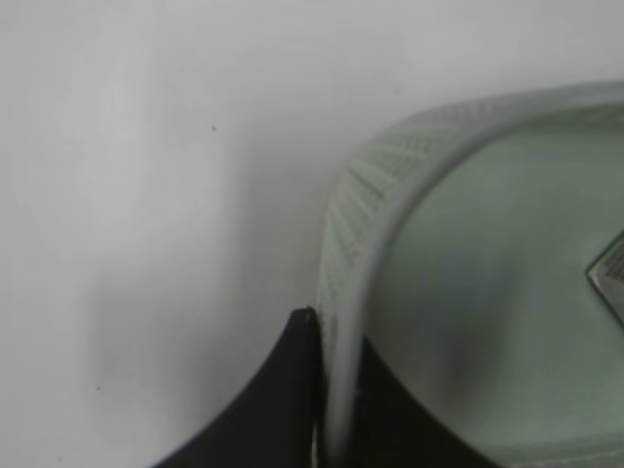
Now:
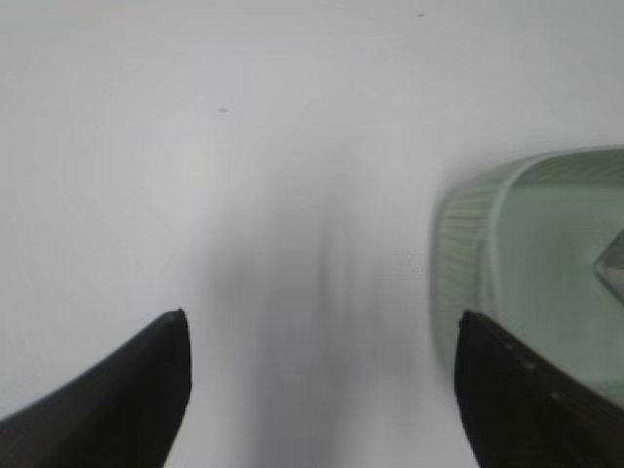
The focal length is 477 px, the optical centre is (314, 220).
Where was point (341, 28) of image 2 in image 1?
out of view
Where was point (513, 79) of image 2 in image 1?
out of view
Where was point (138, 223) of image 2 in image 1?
out of view
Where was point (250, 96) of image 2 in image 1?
out of view
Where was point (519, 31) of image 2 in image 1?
out of view
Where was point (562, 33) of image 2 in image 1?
out of view
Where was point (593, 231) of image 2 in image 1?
[534, 217]
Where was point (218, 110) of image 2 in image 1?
out of view
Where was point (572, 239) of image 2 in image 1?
[499, 230]
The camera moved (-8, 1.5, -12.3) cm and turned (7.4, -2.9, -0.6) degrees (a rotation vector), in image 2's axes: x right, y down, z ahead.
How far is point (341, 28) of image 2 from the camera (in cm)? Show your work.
Same point in image 1: out of view, so can't triangulate
Estimated depth ≈ 27.4 cm
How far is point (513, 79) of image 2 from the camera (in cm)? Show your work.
Same point in image 1: out of view, so can't triangulate
Estimated depth ≈ 28.7 cm
